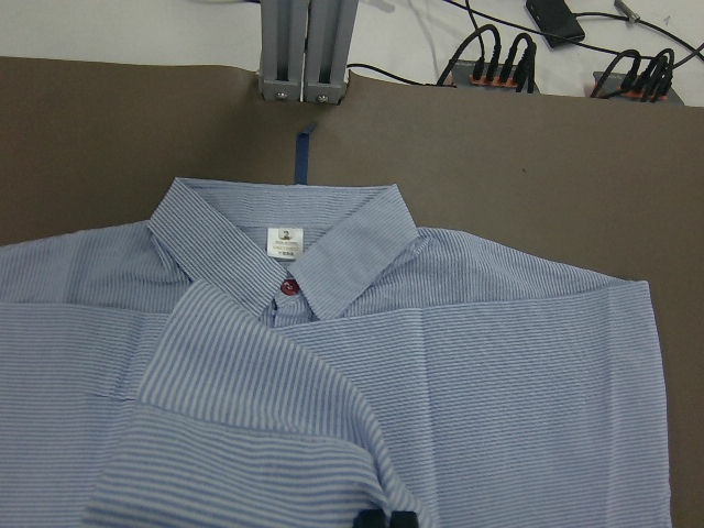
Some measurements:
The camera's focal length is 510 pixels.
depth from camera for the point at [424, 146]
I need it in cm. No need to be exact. 42 cm.
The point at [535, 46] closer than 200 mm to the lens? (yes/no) No.
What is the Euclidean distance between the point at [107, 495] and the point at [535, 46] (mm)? 520 mm.
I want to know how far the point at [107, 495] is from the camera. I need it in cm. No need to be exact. 17 cm.
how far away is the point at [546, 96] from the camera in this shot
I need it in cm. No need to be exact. 46 cm.
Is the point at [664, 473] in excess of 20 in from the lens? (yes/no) No.
